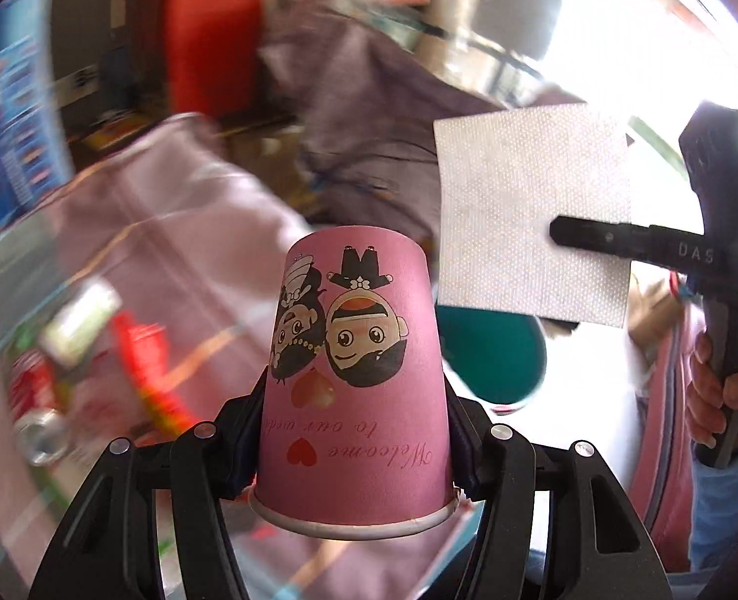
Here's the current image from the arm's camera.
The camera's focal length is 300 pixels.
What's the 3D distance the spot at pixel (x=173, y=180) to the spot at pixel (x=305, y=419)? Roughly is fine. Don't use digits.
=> forty centimetres
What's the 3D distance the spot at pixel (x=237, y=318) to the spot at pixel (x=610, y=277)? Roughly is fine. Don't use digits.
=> thirty-one centimetres
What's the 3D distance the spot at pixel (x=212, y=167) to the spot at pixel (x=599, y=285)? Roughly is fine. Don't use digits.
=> forty-two centimetres
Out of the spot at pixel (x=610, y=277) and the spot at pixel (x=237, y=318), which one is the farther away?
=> the spot at pixel (x=237, y=318)
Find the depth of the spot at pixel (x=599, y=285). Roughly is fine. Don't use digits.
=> fourteen centimetres
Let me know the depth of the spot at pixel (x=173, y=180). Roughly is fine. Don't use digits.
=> thirty-two centimetres
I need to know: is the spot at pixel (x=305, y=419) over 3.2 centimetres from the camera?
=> yes
